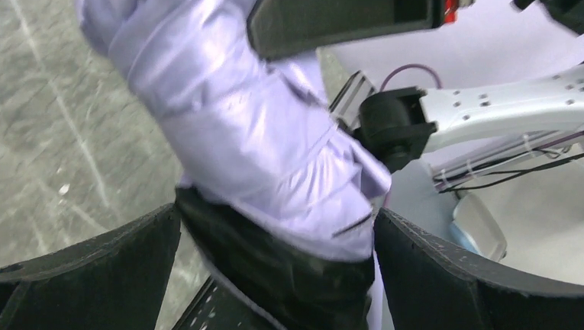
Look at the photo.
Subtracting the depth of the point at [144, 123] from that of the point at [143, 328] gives -201 mm.
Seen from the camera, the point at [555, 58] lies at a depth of 526 mm.
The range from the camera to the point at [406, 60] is 631 mm.
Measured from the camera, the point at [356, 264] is 112 mm away.
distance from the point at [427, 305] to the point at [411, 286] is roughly 11 mm
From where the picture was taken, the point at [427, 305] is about 91 mm away.
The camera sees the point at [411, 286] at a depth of 102 mm.
